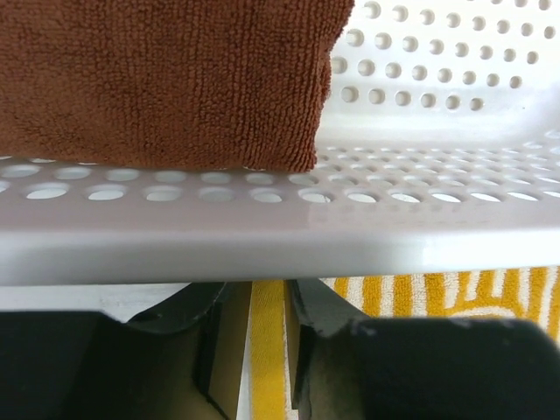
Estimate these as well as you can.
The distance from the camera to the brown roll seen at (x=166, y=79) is 2.7 in.
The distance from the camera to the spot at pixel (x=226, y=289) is 3.7 in.
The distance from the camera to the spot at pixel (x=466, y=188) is 3.6 in.
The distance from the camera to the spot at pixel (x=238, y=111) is 2.9 in.
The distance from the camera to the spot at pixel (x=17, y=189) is 2.8 in.
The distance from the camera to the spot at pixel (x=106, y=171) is 3.3 in.
